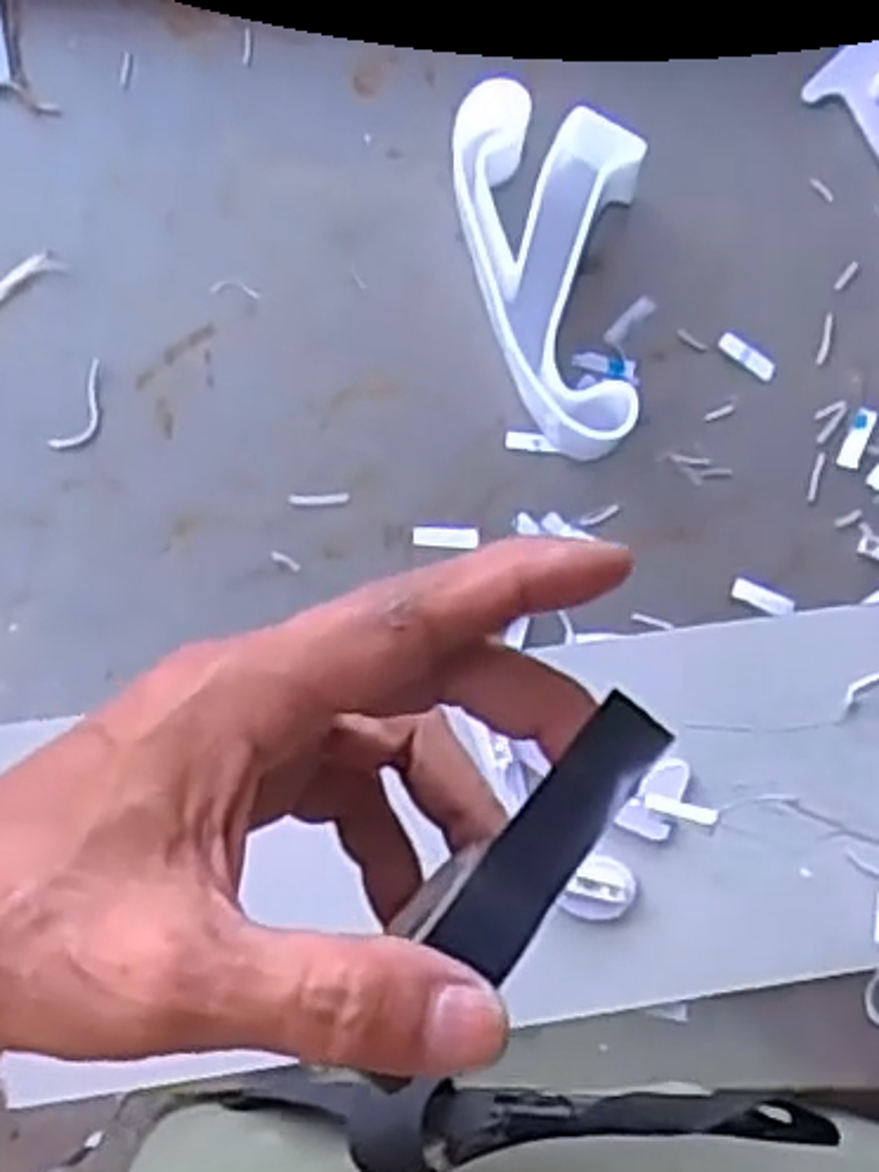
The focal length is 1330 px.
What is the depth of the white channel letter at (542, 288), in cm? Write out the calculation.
Opposite edges: (581, 105), (571, 459)
Physical span ~ 13.6 cm
Apparent span = sqrt((581 - 571)**2 + (459 - 105)**2) = 354 px
Depth = focal length * physical span / apparent span = 1330 * 13.6 / 354 = 51.1 cm
